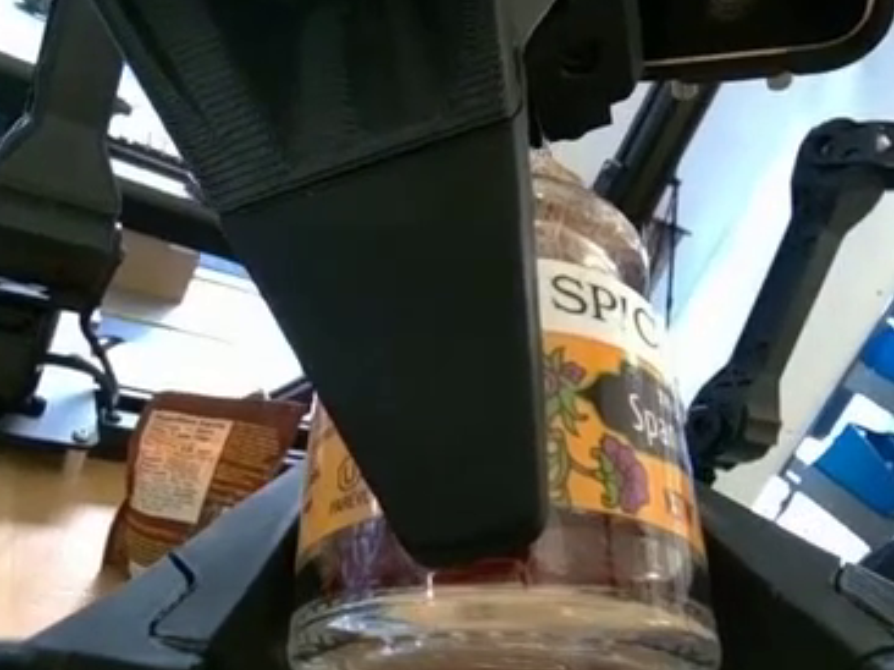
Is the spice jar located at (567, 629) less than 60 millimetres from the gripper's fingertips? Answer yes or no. Yes.
